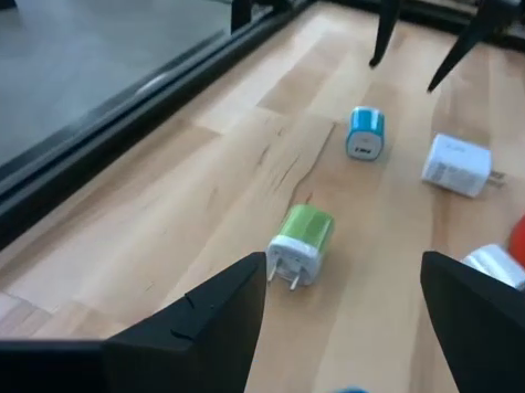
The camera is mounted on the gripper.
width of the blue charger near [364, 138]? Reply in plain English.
Roughly 2.8 cm.
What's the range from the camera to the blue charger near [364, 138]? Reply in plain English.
I'd estimate 27.8 cm.
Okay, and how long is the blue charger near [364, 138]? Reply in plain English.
It's 4.1 cm long.
